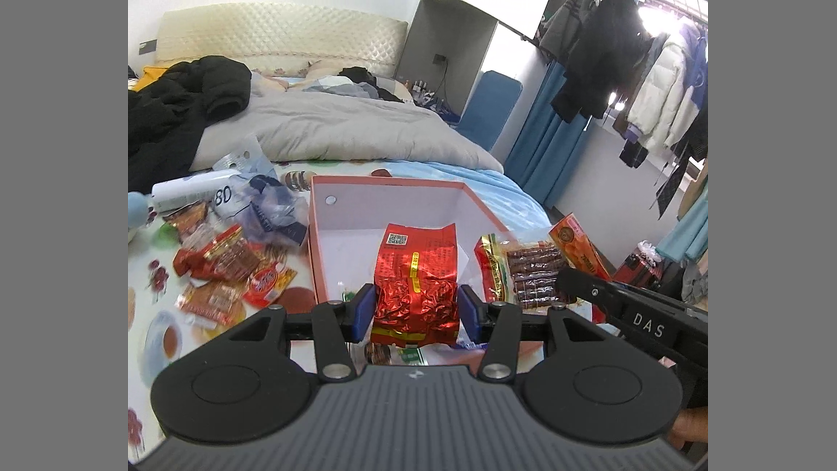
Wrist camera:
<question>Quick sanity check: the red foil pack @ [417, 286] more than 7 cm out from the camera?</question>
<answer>Yes</answer>
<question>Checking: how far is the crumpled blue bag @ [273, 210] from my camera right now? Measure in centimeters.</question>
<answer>39.9</answer>
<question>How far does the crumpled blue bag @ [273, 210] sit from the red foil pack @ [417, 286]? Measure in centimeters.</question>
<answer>34.7</answer>
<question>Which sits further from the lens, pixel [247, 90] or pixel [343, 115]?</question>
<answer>pixel [343, 115]</answer>
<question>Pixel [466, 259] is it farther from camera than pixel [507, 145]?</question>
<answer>No</answer>
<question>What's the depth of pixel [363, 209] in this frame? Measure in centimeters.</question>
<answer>49.1</answer>
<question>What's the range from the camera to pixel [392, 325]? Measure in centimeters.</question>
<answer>13.8</answer>
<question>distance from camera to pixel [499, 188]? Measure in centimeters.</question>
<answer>85.2</answer>
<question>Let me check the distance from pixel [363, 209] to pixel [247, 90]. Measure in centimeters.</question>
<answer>50.2</answer>
